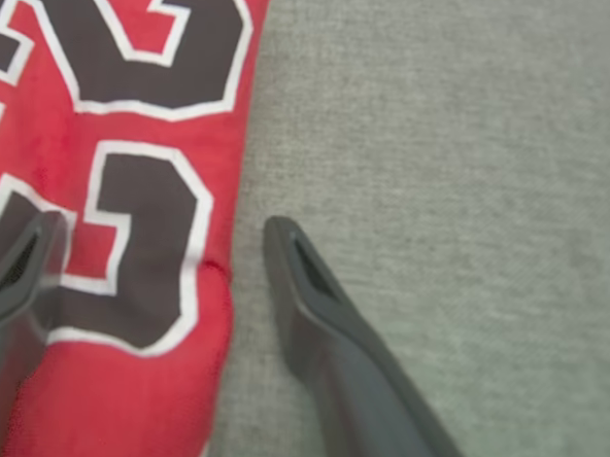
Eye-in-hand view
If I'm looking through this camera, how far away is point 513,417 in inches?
3.8 inches
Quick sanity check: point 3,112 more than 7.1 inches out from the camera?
nope
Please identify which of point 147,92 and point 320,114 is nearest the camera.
point 147,92
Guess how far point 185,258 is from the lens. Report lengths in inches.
3.7 inches
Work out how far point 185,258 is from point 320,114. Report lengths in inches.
2.1 inches
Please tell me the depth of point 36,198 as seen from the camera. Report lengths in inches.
3.7 inches
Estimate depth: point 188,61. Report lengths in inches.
4.3 inches
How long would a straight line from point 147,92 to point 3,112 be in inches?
1.3 inches
